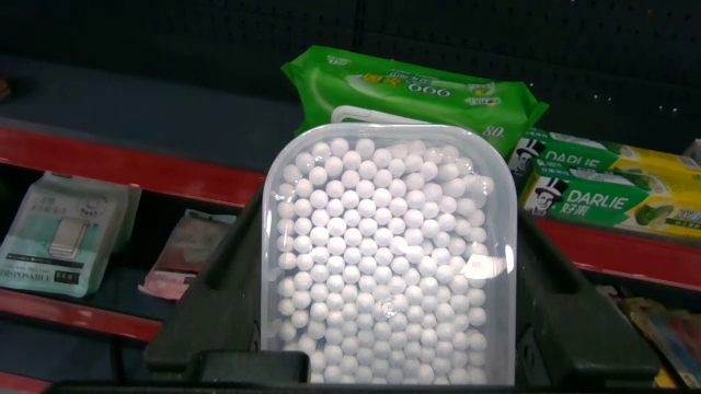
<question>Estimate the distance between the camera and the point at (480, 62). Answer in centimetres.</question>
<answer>55.1 centimetres.</answer>
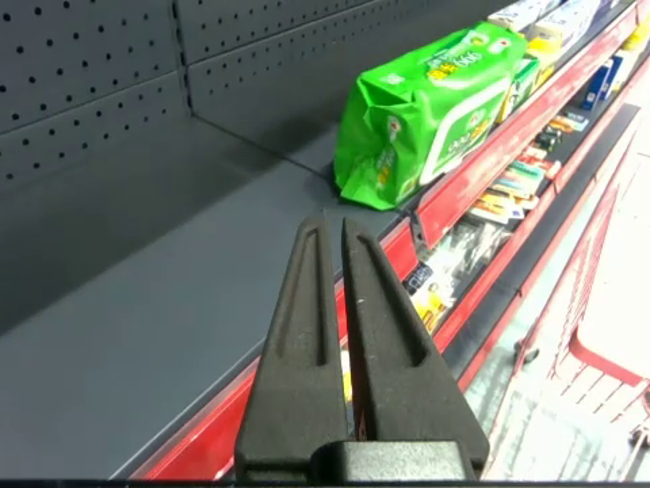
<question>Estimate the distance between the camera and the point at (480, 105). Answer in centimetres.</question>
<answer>37.4 centimetres.</answer>
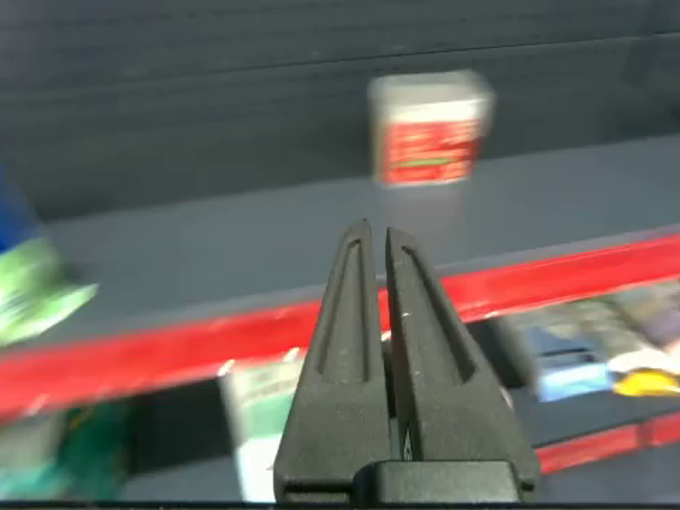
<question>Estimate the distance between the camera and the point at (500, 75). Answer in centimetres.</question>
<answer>61.8 centimetres.</answer>
